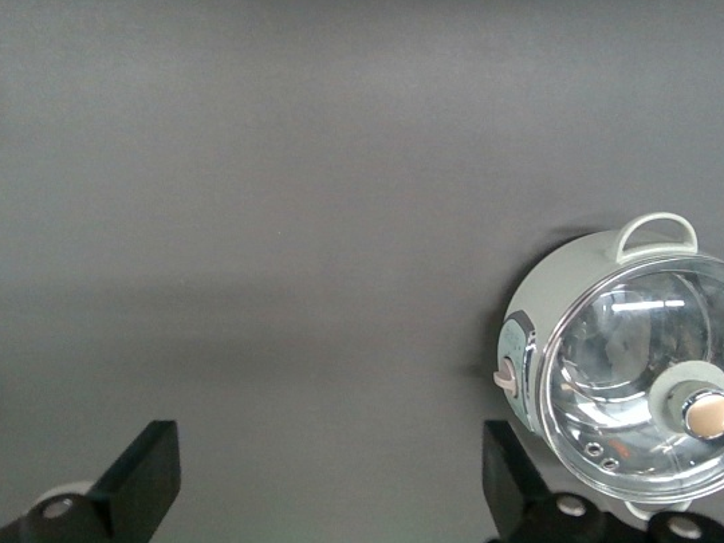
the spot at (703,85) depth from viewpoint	21 inches.
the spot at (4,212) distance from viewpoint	22 inches.
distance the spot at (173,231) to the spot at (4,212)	7 inches.
